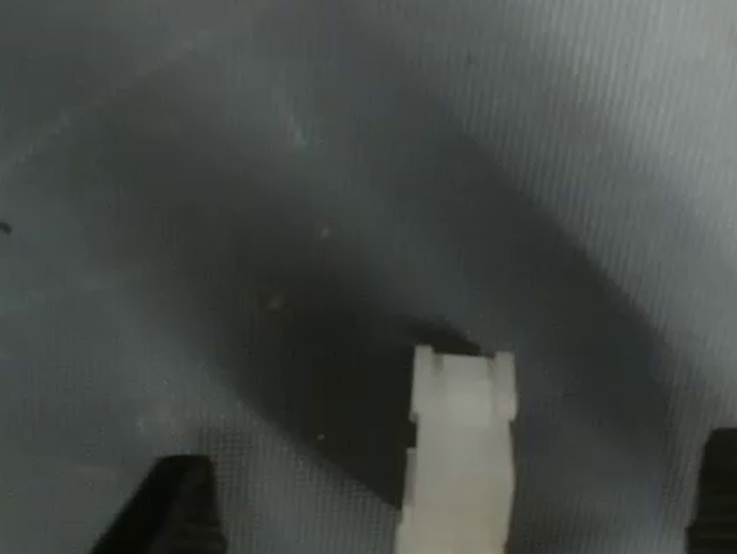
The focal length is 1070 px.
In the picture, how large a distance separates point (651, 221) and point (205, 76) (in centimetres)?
5.4

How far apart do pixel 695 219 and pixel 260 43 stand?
54 millimetres

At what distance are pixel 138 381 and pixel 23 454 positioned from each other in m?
0.019

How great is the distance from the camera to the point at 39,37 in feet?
0.401

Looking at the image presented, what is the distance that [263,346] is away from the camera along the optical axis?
0.439 feet

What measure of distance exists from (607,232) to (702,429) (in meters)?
0.029

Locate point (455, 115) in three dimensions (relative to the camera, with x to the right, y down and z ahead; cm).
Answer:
(1.0, -1.8, 12.1)

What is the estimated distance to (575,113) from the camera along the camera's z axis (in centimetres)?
12.0

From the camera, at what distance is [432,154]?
12.3 centimetres

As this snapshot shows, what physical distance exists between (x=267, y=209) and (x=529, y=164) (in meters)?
0.031

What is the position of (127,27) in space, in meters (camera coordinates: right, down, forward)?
(-0.027, -0.028, 0.121)

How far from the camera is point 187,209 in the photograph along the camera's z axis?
0.128 meters

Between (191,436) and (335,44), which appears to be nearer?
(335,44)

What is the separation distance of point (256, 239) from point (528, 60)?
1.51 inches

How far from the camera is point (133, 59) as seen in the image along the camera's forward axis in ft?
0.401

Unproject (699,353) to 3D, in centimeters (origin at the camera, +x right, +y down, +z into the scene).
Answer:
(4.0, 0.9, 12.9)

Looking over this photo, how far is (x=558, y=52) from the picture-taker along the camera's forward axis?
117mm

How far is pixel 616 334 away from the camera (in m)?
0.129

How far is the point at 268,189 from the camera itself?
0.415 feet
